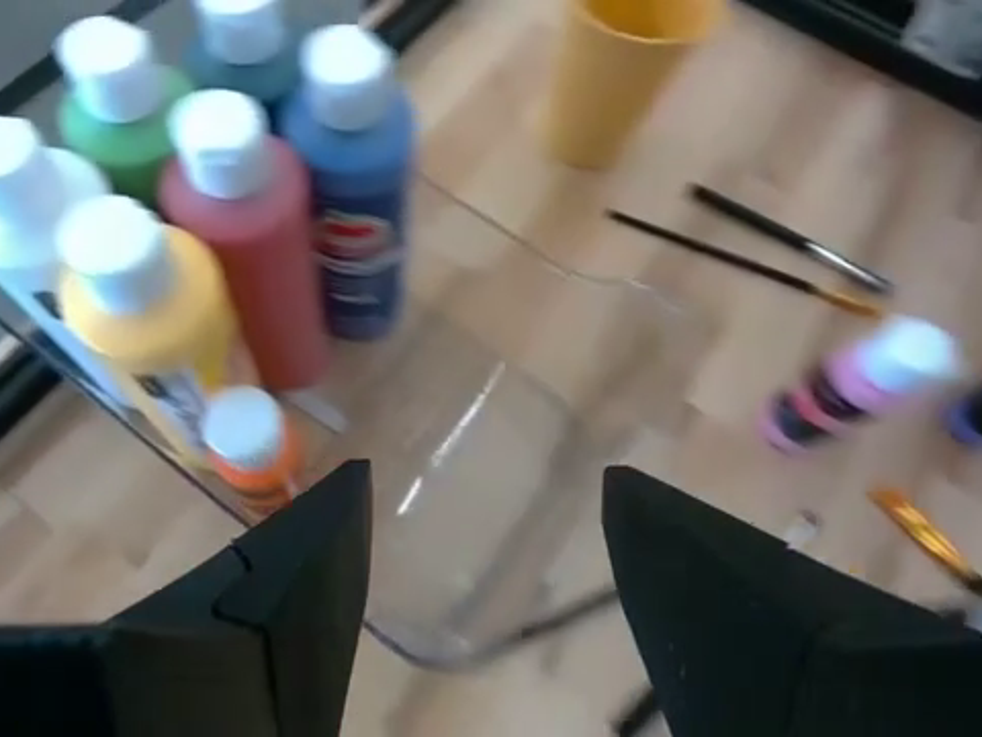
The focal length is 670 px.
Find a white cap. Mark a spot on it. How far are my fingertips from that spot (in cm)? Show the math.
Where the fingertips would meet: at (490, 490), depth ≈ 11.0 cm
White cap: at (103, 44), depth ≈ 21.4 cm
Forward = object depth - fingertip depth = 21.4 - 11.0 = 10.4 cm
Right of the fingertips ≈ -11.6 cm
Down from the fingertips ≈ -12.6 cm
Straight-line distance = √(forward² + right² + down²) = √(10.4² + (-11.6)² + (-12.6)²) = 20.0 cm
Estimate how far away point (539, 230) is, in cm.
40.1
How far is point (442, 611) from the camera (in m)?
0.311
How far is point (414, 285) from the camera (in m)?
0.380
